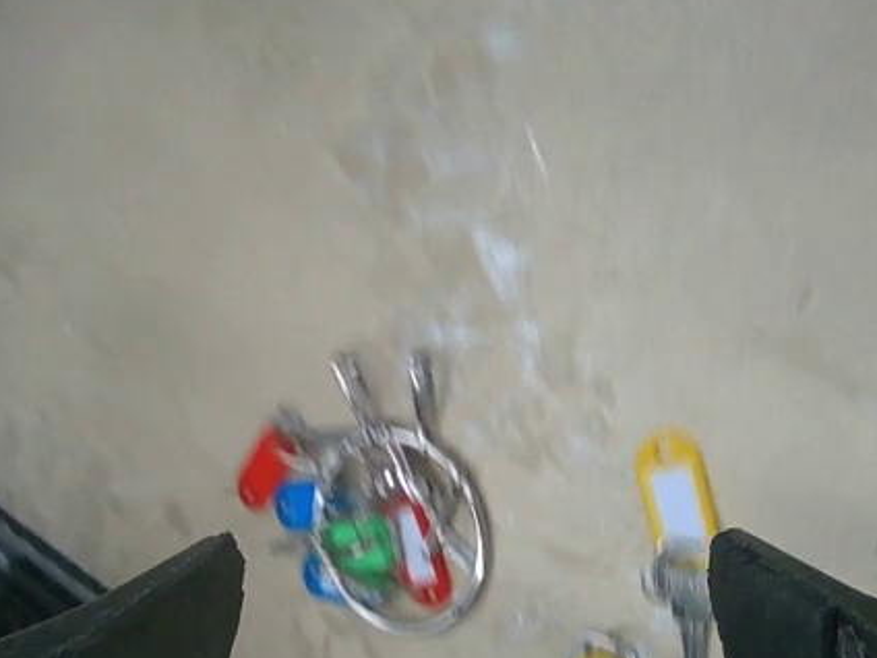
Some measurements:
1. If I want to set a napkin beside the red-tagged key at <425, 572> on the side facing the yellow tag at <669, 462>, which side of the red-tagged key at <425, 572> is that in the image, right or left?
Right.
2. Reading across the image the way English is read, which one comes later, the yellow tag at <669, 462> or the red-tagged key at <425, 572>?
The yellow tag.
